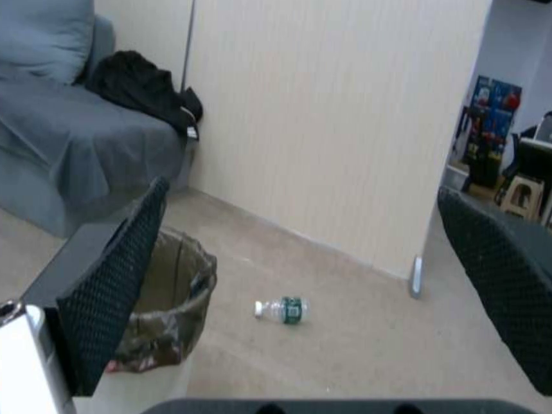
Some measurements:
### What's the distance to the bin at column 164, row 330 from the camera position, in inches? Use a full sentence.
The bin at column 164, row 330 has a depth from the camera of 17.3 in.

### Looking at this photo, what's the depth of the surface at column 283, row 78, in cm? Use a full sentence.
Seen from the camera, the surface at column 283, row 78 lies at a depth of 152.5 cm.

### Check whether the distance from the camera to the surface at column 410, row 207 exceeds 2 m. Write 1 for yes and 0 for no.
0

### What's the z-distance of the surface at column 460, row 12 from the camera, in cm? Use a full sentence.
The range from the camera to the surface at column 460, row 12 is 129.8 cm.

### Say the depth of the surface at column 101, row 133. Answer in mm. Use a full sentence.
The surface at column 101, row 133 sits 1012 mm from the camera.

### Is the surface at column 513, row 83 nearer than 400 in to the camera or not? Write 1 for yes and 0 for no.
1

